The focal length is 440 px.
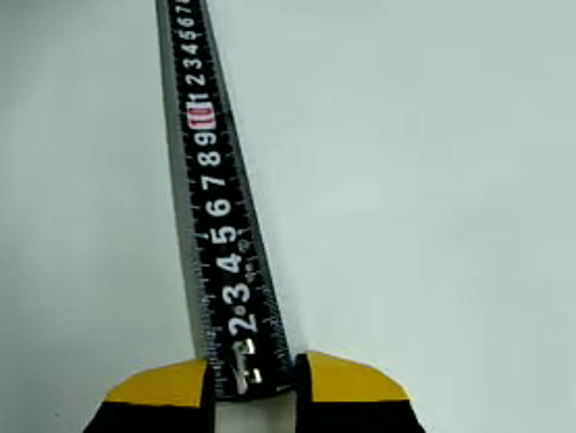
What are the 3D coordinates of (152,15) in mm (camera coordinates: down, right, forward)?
(-96, -66, 190)

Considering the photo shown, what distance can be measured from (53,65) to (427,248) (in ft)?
0.585

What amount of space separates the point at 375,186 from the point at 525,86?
95 millimetres

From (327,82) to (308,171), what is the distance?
4.3 cm

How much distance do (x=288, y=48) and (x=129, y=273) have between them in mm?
114

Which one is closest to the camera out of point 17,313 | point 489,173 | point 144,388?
point 144,388

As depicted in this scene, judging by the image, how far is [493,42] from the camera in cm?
18.9

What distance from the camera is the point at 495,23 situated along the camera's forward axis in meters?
0.195

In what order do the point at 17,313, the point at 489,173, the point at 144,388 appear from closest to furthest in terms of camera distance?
1. the point at 144,388
2. the point at 17,313
3. the point at 489,173

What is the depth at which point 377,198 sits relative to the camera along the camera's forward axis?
15.5 cm

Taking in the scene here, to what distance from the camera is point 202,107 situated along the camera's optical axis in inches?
6.50

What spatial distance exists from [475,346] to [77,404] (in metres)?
0.129

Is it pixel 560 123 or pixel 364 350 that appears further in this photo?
pixel 560 123

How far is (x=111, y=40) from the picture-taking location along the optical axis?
7.16 inches

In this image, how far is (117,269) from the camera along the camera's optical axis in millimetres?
141

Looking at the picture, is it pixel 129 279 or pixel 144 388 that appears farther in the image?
pixel 129 279

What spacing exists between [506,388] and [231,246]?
10.5 centimetres

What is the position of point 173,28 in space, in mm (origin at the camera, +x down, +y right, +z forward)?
(-85, -52, 183)

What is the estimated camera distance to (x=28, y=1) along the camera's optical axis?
19.4 centimetres

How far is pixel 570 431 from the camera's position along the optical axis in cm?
12.1

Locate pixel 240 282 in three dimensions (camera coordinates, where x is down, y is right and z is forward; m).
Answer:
(0.020, -0.014, 0.135)

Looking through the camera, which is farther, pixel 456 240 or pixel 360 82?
pixel 360 82

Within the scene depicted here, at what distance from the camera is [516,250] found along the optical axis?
148 millimetres
